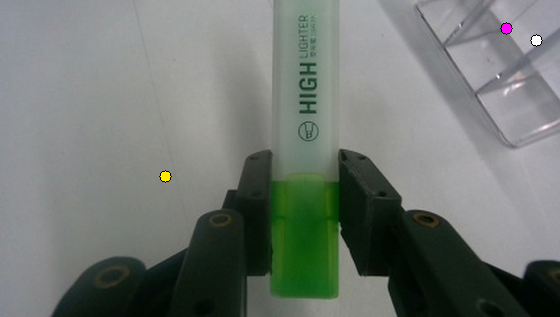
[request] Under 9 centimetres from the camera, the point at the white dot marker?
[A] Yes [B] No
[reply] [B]
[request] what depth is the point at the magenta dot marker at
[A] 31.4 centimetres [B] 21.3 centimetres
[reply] [B]
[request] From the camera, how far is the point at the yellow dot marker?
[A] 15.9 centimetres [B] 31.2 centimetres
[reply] [A]
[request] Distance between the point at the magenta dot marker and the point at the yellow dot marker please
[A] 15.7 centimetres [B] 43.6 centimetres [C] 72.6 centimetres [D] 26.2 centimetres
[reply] [D]
